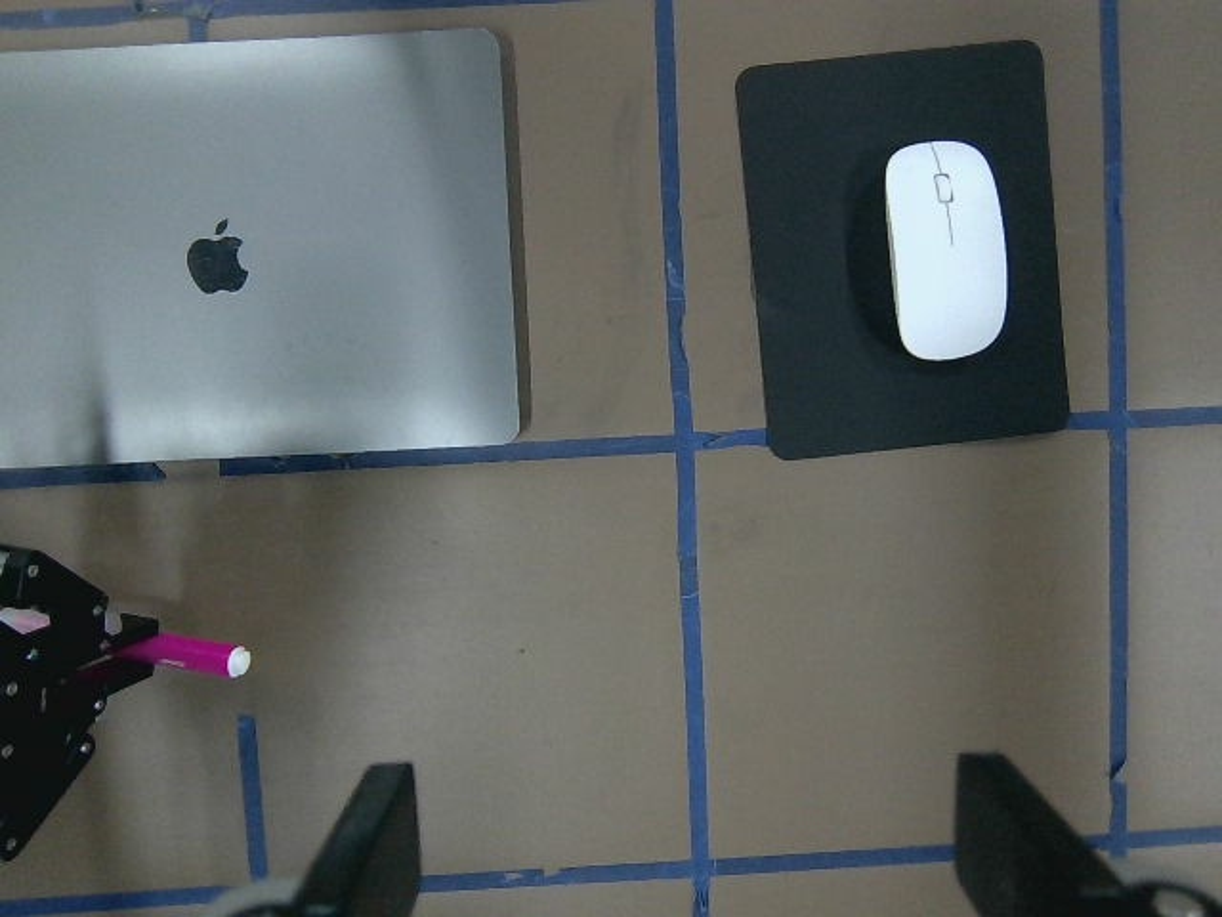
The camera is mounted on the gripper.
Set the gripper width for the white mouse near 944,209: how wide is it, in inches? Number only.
2.4
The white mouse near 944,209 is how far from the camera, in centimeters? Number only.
44.2
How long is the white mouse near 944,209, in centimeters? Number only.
10.9
